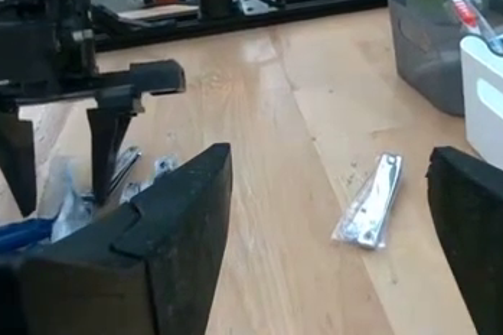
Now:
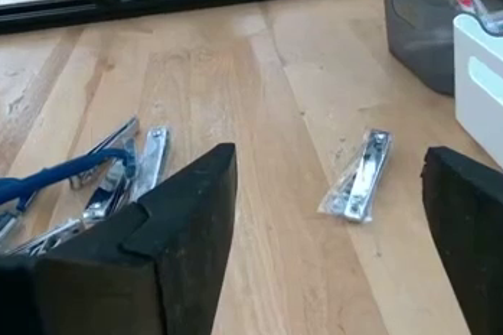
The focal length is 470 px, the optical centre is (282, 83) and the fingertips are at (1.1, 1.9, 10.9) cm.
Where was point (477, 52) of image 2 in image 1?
[485, 74]
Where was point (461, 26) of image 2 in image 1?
[468, 48]
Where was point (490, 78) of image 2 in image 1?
[499, 100]
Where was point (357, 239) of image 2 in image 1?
[372, 266]
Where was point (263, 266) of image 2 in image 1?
[278, 296]
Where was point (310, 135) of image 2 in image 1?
[322, 160]
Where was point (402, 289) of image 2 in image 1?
[418, 317]
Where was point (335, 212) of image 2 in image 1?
[348, 239]
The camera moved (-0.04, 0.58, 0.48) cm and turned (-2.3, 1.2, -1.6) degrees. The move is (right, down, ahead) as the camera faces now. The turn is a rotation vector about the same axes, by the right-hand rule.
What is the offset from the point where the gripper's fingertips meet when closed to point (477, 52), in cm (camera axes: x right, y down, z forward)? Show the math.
Same point in image 1: (485, 74)
Lens distortion: small, but there's too little parallax to triangulate reliably
Estimated depth ≈ 31.5 cm
Right of the camera ≈ 13.2 cm
Down from the camera ≈ -2.0 cm
From the fingertips = (right, down, depth) - fingertips = (13.2, -2.0, 31.5) - (1.1, 1.9, 10.9) = (12.1, -3.9, 20.6) cm
Would the fingertips close on that exact spot? no
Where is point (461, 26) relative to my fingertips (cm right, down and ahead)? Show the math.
Same point in image 1: (468, 48)
Lens distortion: small
With the camera's turn undone = (468, 48) rotated by (2.3, -1.2, 1.6) degrees = (459, 34)
Shift in y = 34 - 26 = 8 px, too small to triangulate
Estimated depth ≈ 33.9 cm
Right of the camera = (x - centre x) × depth / focal length = (461 - 282) × 33.9 / 470 = 12.9 cm
Down from the camera = (y - centre y) × depth / focal length = (26 - 83) × 33.9 / 470 = -4.1 cm
From the fingertips = (right, down, depth) - fingertips = (12.9, -4.1, 33.9) - (1.1, 1.9, 10.9) = (11.8, -6.0, 23.0) cm
Would the fingertips close on that exact spot? no
